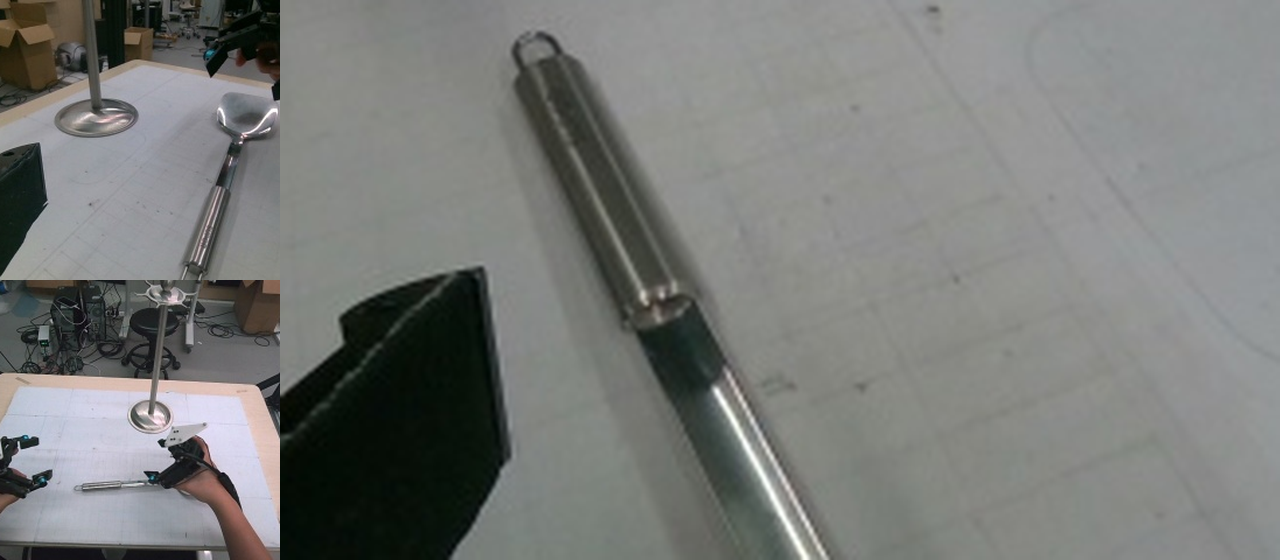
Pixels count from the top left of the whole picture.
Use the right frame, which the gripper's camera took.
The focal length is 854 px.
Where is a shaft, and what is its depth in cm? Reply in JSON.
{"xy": [768, 514], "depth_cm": 19.2}
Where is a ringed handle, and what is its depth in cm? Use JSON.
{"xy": [595, 178], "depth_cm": 23.1}
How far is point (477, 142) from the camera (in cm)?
25.7
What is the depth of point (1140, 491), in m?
0.193
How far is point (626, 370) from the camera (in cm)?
21.3
